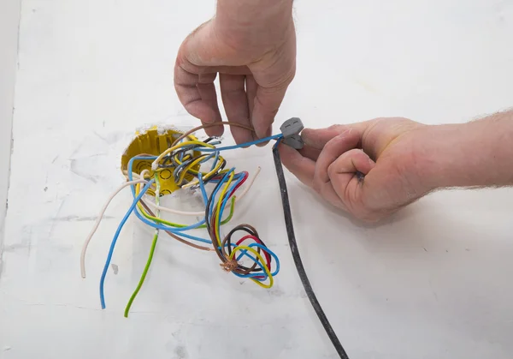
**Please, the length of the light green wire near (150, 253)?
1. 26.8 cm
2. 12.3 cm
3. 5.6 cm**
2

**I'm about to grab the blue wire near (115, 239). How wide is it? Answer in cm.**
0.3 cm

**Width across the light green wire near (150, 253), please. Answer in cm.**
0.3 cm

**What distance separates the blue wire near (115, 239) from the camera?
1. 23.1 cm
2. 48.9 cm
3. 33.6 cm**
2

